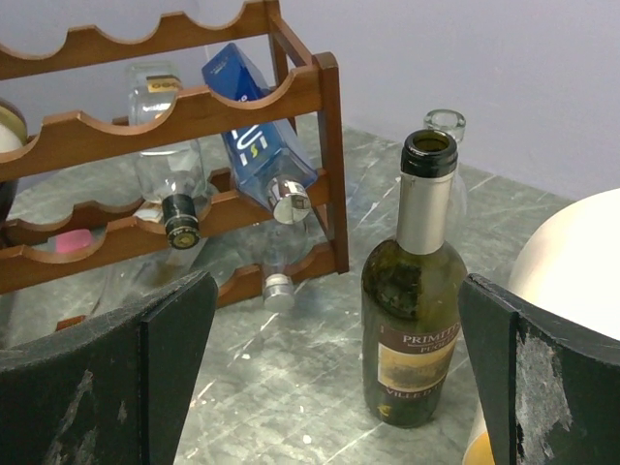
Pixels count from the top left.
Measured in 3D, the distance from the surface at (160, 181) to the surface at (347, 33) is 42.3 cm.
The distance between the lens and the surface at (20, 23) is 66.6 cm.
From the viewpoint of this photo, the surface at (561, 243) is 25.9 cm away.
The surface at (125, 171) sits 74.2 cm from the camera.
